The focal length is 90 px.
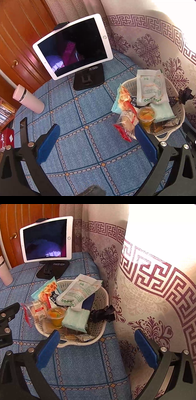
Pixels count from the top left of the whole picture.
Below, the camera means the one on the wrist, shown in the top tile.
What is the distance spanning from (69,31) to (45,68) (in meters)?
0.766

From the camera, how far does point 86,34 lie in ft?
0.745

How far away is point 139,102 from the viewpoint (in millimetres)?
198

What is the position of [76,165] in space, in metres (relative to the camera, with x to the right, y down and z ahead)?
(-0.066, 0.208, 0.223)

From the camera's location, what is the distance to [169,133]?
141mm

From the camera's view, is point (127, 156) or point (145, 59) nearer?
point (127, 156)

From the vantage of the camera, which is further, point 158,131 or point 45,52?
point 45,52

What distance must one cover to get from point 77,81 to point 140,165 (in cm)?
38.7

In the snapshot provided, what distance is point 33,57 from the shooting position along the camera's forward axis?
67.5 centimetres

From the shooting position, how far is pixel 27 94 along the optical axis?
0.977 feet

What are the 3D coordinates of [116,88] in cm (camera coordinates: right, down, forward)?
(6.6, -3.5, 32.8)

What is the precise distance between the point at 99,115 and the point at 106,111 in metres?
0.025

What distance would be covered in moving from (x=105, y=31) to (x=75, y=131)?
332 mm

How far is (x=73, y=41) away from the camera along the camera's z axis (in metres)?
0.237

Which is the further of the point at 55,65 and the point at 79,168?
the point at 55,65

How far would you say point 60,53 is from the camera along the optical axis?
0.259 metres

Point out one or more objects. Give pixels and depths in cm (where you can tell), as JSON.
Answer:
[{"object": "large white pouch", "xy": [150, 89], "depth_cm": 19.3}, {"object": "black stand", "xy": [92, 78], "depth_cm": 37.7}, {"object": "white plastic basket", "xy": [178, 108]}, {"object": "red-edged clear packet", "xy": [125, 123]}, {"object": "waffle packet", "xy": [122, 98], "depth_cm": 19.8}, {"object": "orange jelly cup", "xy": [145, 116], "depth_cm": 17.5}]

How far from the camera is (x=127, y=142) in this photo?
0.224 metres
